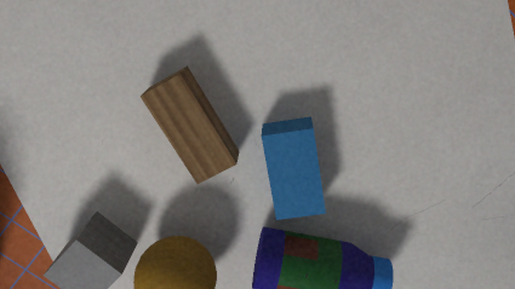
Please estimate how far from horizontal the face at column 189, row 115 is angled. 0°.
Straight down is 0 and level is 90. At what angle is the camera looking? 21°.
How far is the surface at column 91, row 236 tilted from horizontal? 90°.
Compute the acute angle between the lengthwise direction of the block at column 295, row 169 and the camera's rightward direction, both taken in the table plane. 80°.
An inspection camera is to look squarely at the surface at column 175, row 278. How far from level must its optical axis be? 53°.
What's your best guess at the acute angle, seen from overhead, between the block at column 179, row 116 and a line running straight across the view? 61°.
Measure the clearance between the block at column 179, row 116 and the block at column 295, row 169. 1.9 cm.
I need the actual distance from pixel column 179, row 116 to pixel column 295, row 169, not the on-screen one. 8.1 cm.
